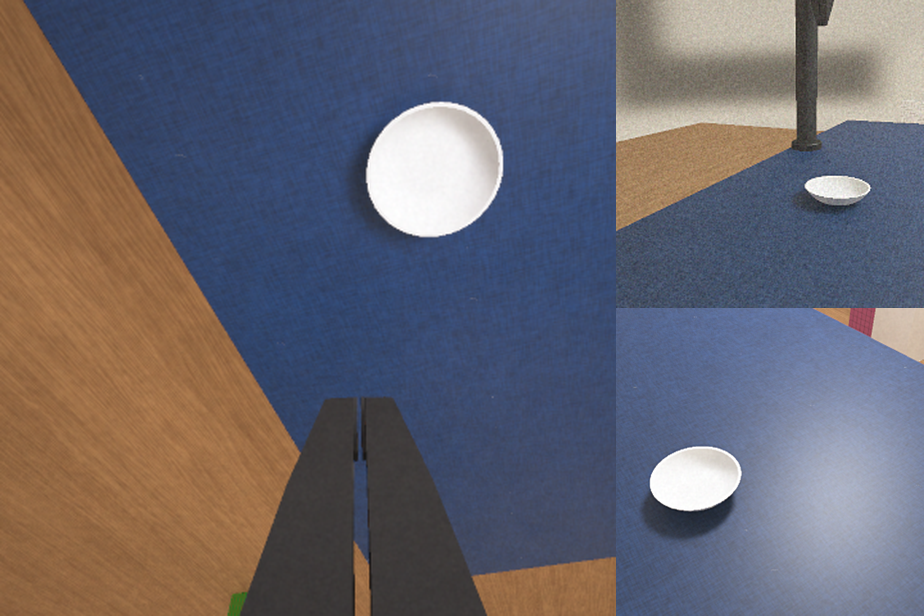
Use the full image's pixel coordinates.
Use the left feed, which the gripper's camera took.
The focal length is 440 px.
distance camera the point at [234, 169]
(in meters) Approximately 0.399 meters
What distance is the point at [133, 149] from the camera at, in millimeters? Approximately 400 millimeters
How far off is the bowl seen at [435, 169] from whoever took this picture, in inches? Approximately 14.6 inches
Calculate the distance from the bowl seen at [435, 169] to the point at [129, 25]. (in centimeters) Approximately 26.1 centimeters
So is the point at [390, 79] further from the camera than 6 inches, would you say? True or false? True
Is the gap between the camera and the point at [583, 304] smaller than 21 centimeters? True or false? False
